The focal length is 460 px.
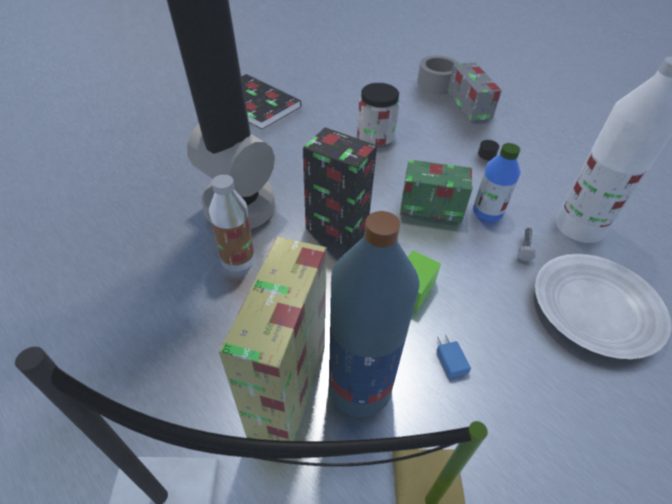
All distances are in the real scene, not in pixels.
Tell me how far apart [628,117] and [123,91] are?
1.074 meters

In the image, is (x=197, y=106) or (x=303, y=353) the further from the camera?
(x=197, y=106)

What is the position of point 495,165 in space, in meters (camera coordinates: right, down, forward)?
(0.271, -0.147, 0.785)

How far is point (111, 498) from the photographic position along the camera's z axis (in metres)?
0.516

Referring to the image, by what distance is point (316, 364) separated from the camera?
617 millimetres

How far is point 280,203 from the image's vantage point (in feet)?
2.859

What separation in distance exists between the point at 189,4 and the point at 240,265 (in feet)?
1.229

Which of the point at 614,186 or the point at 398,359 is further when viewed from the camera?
the point at 614,186

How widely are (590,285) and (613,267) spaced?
5.3 centimetres

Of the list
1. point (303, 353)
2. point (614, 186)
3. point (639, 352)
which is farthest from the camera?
point (614, 186)

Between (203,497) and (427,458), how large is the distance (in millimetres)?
263

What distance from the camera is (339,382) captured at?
55.4 cm

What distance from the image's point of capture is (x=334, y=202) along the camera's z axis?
2.440ft

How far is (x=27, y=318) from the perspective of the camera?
68.8 centimetres

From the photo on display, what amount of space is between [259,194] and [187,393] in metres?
0.371

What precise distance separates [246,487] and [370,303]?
0.955ft

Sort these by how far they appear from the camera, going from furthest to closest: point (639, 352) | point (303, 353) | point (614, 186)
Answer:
point (614, 186) → point (639, 352) → point (303, 353)

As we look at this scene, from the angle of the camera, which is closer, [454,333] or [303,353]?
[303,353]

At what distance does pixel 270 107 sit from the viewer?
1.063 metres

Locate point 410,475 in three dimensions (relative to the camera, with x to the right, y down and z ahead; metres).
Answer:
(0.087, 0.262, 0.540)

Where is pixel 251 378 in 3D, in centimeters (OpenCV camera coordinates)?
(-8.1, 12.1, 43.9)

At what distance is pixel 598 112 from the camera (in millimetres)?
1120

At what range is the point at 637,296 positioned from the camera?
731 millimetres
